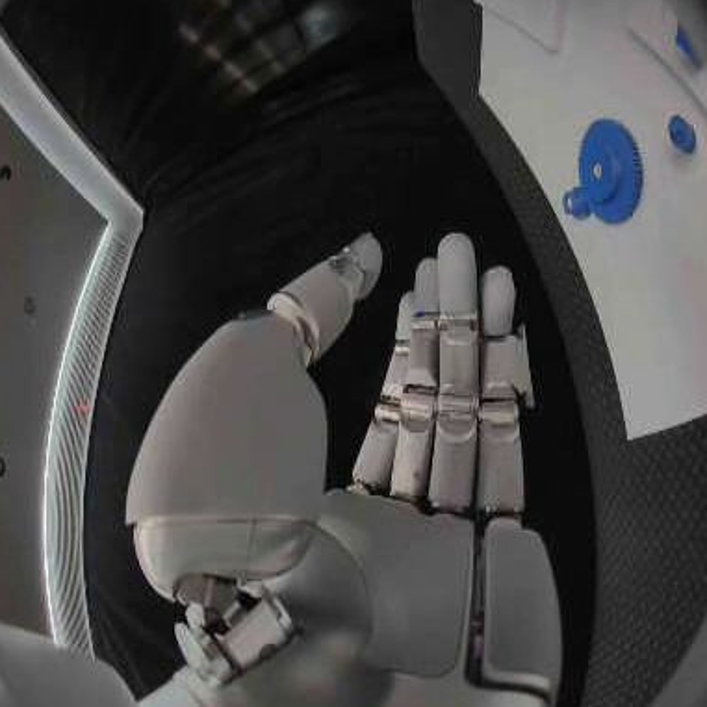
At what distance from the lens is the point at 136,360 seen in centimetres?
90.4

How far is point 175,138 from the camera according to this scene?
0.995m

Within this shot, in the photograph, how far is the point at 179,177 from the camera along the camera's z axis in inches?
47.70

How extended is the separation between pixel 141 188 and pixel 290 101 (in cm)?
111.5

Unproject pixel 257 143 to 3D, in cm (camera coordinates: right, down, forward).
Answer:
(-52.4, -93.2, 113.9)

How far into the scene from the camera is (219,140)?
110.4 cm

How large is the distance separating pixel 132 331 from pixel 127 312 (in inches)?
6.89

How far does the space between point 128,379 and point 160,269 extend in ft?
1.580

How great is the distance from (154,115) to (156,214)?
577 mm

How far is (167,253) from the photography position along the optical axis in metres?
1.071

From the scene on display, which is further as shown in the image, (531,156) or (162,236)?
(162,236)

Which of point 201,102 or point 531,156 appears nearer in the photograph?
point 531,156

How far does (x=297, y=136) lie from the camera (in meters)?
1.043

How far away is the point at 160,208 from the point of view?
4.193 ft

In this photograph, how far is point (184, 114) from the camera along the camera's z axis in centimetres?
90.1

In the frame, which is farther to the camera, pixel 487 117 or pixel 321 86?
pixel 321 86

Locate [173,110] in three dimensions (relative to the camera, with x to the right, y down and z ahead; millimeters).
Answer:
(-928, -1023, 858)
